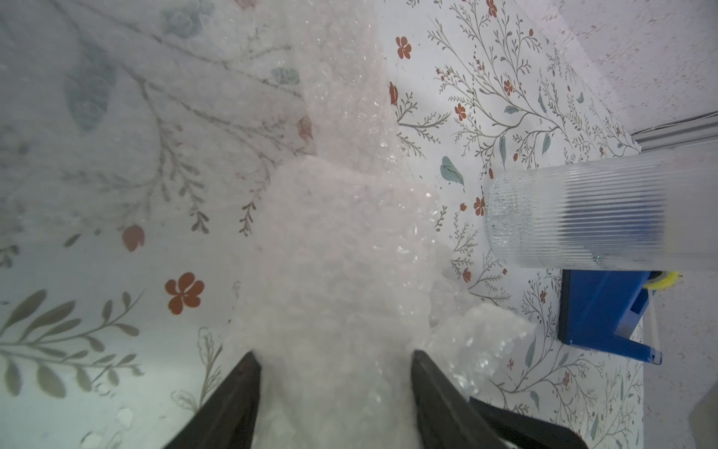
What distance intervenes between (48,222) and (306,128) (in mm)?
114

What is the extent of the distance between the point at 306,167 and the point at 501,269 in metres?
0.196

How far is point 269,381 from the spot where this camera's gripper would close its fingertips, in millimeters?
31

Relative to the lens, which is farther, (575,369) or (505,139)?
(575,369)

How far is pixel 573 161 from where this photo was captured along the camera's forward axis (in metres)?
0.302

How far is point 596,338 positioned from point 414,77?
0.311 meters

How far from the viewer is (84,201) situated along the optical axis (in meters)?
0.099

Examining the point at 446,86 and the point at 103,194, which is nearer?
the point at 103,194

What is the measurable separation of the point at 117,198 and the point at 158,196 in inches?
0.55

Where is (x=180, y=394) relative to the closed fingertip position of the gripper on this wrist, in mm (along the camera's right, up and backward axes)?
(-72, -21, -15)

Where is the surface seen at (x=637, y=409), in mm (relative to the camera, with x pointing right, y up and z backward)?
(419, -248, -356)

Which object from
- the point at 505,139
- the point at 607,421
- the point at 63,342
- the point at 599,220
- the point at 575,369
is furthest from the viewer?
the point at 607,421

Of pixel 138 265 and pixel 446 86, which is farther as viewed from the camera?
pixel 446 86

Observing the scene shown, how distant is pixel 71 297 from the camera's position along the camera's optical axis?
0.316 feet

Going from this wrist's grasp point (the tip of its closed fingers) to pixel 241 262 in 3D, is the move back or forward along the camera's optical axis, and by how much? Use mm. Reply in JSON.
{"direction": "forward", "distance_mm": 29}

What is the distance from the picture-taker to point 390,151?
16.6cm

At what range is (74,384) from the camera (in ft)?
0.314

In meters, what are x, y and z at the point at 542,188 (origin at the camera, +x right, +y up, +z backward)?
(0.162, 0.026, -0.203)

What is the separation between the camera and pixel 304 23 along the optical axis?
0.468 ft

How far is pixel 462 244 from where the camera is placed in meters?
0.203

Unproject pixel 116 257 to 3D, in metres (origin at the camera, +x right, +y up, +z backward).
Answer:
(-0.093, -0.014, -0.103)

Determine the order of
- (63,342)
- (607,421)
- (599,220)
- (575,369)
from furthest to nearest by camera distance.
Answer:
(607,421), (575,369), (599,220), (63,342)

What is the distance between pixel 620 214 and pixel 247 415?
239 mm

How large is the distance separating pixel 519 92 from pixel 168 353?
1.122 ft

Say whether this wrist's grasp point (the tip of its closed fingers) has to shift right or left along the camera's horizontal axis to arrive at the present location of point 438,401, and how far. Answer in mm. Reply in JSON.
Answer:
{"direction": "right", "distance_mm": 27}

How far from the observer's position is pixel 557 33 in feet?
0.964

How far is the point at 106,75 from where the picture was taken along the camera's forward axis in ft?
0.340
